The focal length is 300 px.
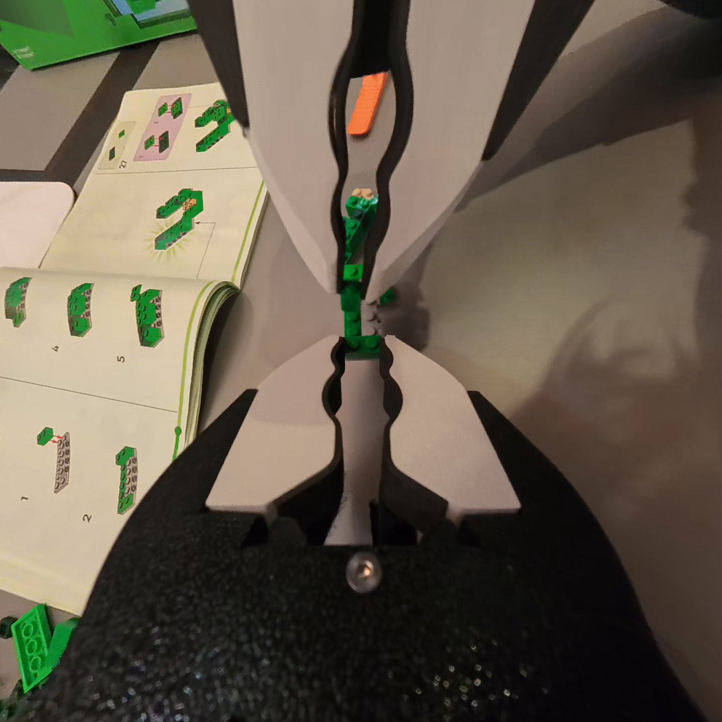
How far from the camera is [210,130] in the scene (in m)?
0.251

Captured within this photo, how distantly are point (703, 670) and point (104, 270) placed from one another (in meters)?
0.381

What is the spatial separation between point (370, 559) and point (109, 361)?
0.200m

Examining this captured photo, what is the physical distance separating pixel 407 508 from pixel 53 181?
1.289 feet

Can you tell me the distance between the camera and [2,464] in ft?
0.626

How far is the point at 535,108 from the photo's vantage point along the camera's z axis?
200 mm

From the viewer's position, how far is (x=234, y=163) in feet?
0.769

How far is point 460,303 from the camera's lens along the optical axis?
0.560ft

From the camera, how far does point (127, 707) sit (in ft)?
0.121

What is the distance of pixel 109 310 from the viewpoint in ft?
0.594

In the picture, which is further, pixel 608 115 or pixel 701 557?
pixel 608 115

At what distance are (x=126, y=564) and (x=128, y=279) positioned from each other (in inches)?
7.64

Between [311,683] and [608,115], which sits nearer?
[311,683]

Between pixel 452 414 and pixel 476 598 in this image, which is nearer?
pixel 476 598

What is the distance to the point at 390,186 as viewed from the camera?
3.35 inches

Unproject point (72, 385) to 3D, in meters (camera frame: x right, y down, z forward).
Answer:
(-0.177, 0.015, 0.186)

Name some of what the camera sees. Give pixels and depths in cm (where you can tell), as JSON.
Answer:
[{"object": "narrow green lego assembly", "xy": [352, 316], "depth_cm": 12.9}, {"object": "orange brick separator", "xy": [369, 103], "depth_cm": 22.0}, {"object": "green box", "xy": [78, 31]}, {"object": "open instruction booklet", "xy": [117, 351], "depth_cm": 17.8}, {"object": "loose green plate", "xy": [31, 644], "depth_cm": 15.4}]

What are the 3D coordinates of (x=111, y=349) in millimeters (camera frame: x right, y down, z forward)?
(-147, -7, 179)
